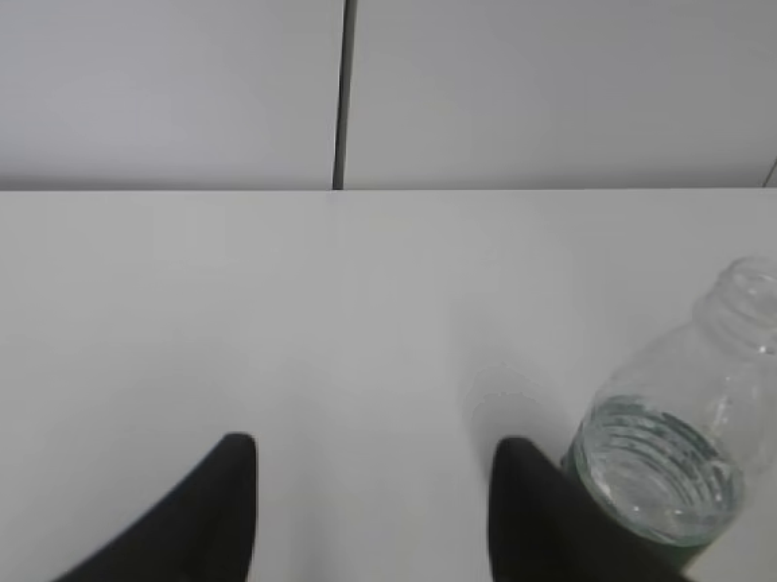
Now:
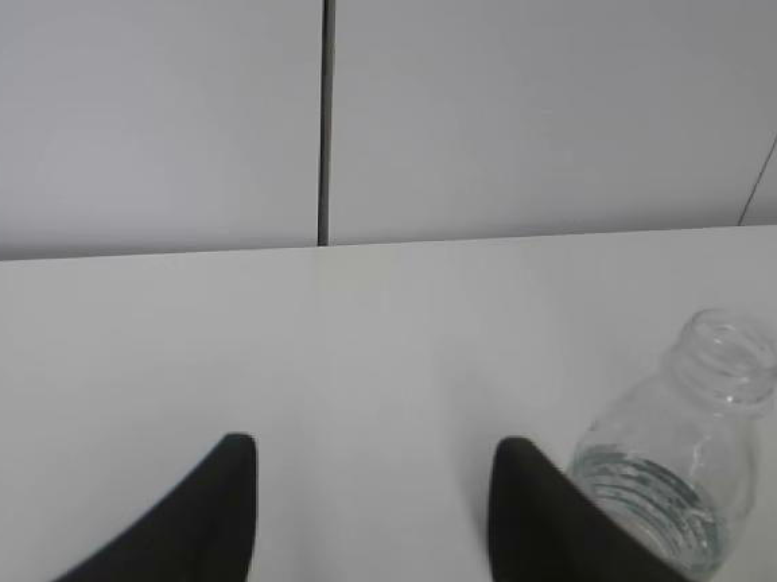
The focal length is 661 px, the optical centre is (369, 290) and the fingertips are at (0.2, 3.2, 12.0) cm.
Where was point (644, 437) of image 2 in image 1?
[665, 390]
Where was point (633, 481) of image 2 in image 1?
[649, 433]
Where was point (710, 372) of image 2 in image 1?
[744, 321]
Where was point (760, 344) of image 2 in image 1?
out of view
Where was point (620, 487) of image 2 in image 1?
[634, 438]
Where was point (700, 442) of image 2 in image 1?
[726, 395]
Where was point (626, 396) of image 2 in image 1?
[652, 347]
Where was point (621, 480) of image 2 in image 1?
[636, 431]
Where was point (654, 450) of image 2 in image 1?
[674, 404]
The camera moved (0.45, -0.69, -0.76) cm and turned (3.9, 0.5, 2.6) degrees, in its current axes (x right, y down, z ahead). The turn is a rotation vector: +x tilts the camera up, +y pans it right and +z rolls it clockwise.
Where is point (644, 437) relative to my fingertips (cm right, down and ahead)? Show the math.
Match in image 1: (665, 390)
Lens distortion: small
With the camera's turn undone = (665, 390) rotated by (-3.9, -0.5, -2.6) degrees = (667, 422)
Disparity in x = 667 - 644 = 23 px
Pixels from centre = 667 - 369 = 298 px
Depth = (focal length · move right - pixels from centre · move ahead) / disparity = (661 · 0.45 - 298 · (-0.76)) / 23 = (297.45 - (-226.48)) / 23 = 523.93 / 23 = 22.8 cm
Right of the camera = (x - centre x) · depth / focal length = (644 - 369) · 22.8 / 661 = 9.5 cm
Down from the camera = (y - centre y) · depth / focal length = (437 - 290) · 22.8 / 661 = 5.1 cm
From the fingertips = (right, down, depth) - fingertips = (9.5, 5.1, 22.8) - (0.2, 3.2, 12.0) = (9.3, 1.9, 10.8) cm
Would the fingertips close on that exact spot? no
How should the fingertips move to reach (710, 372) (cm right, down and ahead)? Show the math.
Match in image 1: (744, 321)
Lens distortion: small
With the camera's turn undone = (744, 321) rotated by (-3.9, -0.5, -2.6) degrees = (740, 349)
Disparity in x = 740 - 710 = 30 px
Pixels from centre = 740 - 369 = 371 px
Depth = (focal length · move right - pixels from centre · move ahead) / disparity = (661 · 0.45 - 371 · (-0.76)) / 30 = (297.45 - (-281.96)) / 30 = 579.41 / 30 = 19.3 cm
Right of the camera = (x - centre x) · depth / focal length = (710 - 369) · 19.3 / 661 = 10.0 cm
Down from the camera = (y - centre y) · depth / focal length = (372 - 290) · 19.3 / 661 = 2.4 cm
From the fingertips = (right, down, depth) - fingertips = (10.0, 2.4, 19.3) - (0.2, 3.2, 12.0) = (9.8, -0.8, 7.3) cm
Would the fingertips close on that exact spot? no
